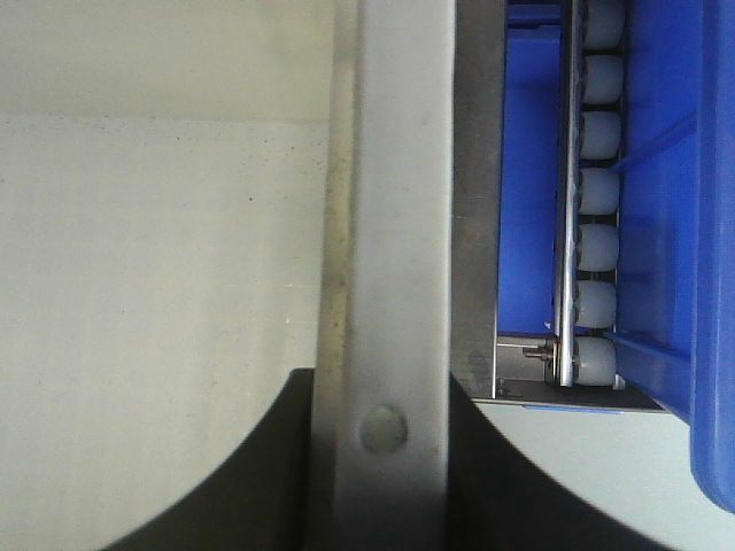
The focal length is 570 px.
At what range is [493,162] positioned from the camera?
0.350 m

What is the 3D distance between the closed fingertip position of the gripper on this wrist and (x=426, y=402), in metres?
0.047

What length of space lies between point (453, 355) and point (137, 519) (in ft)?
0.595

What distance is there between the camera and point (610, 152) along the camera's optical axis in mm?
364

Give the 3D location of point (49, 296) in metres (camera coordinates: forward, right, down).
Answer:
(0.284, -0.160, 0.020)

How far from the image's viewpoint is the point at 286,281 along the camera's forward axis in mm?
274

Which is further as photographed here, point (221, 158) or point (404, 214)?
point (221, 158)

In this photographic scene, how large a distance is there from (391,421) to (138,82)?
22.8 centimetres

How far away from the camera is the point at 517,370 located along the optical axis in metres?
0.368

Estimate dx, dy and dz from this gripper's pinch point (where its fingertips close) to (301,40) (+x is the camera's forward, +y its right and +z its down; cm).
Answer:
(7.3, -2.4, -10.4)

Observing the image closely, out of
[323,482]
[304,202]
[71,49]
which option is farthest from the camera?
[304,202]

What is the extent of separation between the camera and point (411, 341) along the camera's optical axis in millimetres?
78

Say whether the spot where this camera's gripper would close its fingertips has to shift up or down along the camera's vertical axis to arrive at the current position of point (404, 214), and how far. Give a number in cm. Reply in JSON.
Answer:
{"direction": "up", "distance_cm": 3.6}

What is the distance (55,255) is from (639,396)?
13.25 inches

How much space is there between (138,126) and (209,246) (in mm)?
73

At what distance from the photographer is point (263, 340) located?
0.891 ft

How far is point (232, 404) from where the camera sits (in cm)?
26.9

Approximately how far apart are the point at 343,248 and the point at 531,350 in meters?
0.314

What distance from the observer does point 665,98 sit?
0.296 meters

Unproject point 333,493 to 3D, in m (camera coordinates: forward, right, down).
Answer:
(0.071, -0.005, 0.029)

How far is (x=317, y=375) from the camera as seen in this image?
0.086 metres

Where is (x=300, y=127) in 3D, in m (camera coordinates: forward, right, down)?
(0.280, -0.035, -0.065)

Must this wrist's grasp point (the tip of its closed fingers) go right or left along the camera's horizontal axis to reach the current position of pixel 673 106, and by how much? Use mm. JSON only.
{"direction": "right", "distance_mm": 151}

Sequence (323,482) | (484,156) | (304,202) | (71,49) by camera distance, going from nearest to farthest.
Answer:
(323,482) → (71,49) → (304,202) → (484,156)

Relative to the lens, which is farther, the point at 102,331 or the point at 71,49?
the point at 102,331

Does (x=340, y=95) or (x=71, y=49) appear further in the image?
(x=71, y=49)
